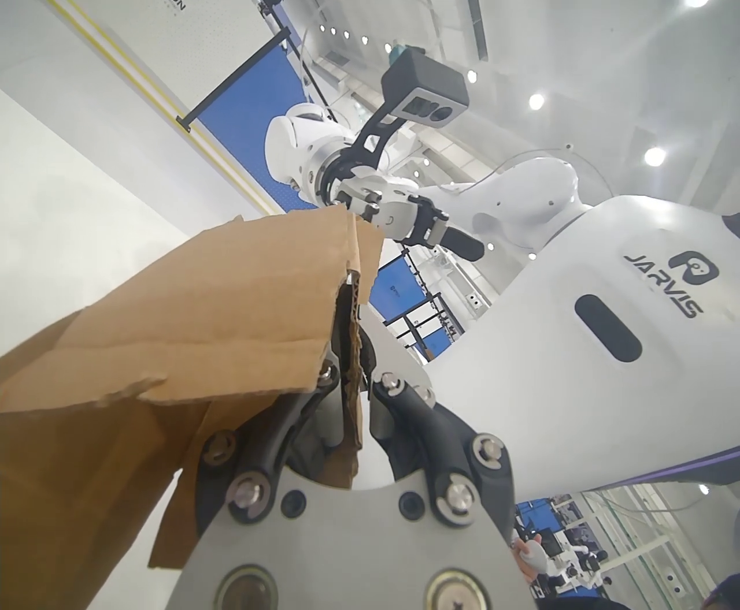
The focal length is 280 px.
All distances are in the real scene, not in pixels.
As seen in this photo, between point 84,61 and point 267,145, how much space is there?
2427 millimetres

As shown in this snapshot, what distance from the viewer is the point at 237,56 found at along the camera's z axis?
2017mm

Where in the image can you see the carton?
(190, 324)

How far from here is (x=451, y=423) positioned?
0.079m

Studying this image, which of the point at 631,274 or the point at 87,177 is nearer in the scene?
the point at 631,274

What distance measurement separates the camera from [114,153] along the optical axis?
1.426 meters

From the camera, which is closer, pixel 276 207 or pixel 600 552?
pixel 276 207

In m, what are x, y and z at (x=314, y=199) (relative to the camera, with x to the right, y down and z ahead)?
(-0.043, -0.122, 0.305)

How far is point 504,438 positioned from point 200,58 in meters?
2.960

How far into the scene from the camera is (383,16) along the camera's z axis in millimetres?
5076

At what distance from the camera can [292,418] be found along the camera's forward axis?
7.8 centimetres

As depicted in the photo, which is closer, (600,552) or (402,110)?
(402,110)

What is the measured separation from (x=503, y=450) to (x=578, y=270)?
27.3 cm

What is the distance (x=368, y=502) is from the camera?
0.186 ft

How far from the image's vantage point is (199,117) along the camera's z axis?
7.397ft

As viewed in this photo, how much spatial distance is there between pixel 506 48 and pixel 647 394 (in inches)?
229.69

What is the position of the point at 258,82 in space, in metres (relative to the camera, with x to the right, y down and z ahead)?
(-0.786, -1.873, 2.180)

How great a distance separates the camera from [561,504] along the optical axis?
4.569m
